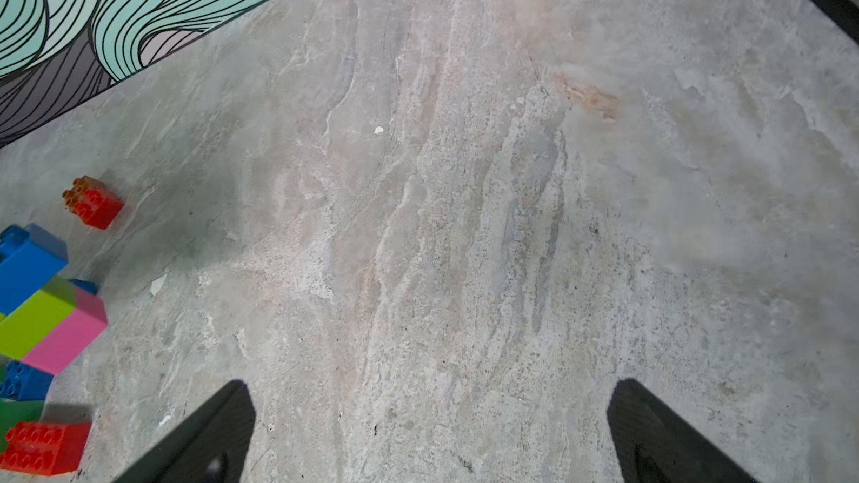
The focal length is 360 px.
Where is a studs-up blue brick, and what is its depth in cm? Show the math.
Pixel: (25, 387)
Edges: (5, 377), (46, 393)
Apparent size = sqrt((46 - 5)^2 + (393 - 377)^2) = 44 px
Real size: about 3.9 cm
Depth = focal length * real size / apparent size = 360 * 3.9 / 44 = 31.9 cm
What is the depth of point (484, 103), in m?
0.303
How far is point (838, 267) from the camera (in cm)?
19.6
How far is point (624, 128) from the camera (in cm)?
25.9
